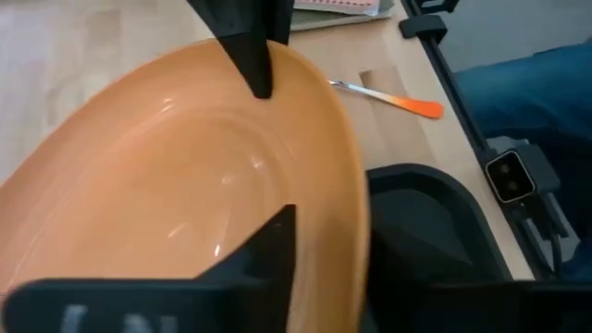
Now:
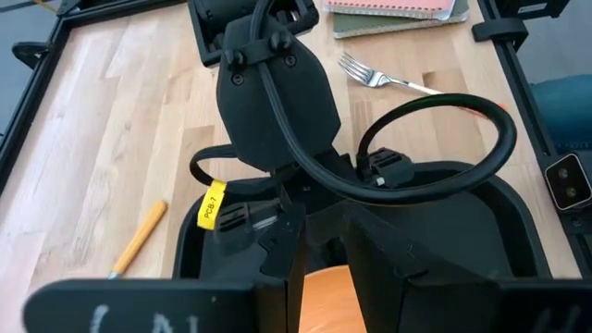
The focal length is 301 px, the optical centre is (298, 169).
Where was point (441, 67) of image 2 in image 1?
[376, 65]
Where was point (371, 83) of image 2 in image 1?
hidden
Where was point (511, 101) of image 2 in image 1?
[445, 97]
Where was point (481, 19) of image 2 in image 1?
[405, 16]
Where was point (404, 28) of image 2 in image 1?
[334, 23]
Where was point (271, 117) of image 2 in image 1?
moved
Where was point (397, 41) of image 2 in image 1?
[328, 38]
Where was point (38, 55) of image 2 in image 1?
out of view
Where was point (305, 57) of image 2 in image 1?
moved
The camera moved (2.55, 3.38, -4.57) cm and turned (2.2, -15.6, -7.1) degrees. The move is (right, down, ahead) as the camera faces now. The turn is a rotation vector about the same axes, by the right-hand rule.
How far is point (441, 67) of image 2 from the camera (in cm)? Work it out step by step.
Same point in image 1: (376, 65)
Lens distortion: small
Without the rotation = (376, 65) rotated by (-2.2, 15.6, 7.1) degrees = (484, 83)
Disparity in x = 484 − 441 = 43 px
Pixels from centre = 484 − 298 = 186 px
Depth = (focal length × move right − pixels from centre × move ahead) / disparity = (301 × 2.55 − 186 × (-4.57)) / 43 = (767.55 − (-850.02)) / 43 = 1617.57 / 43 = 37.6 cm
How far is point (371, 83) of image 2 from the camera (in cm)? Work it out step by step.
Same point in image 1: hidden, so can't triangulate
Depth by eye ≈ 38.9 cm
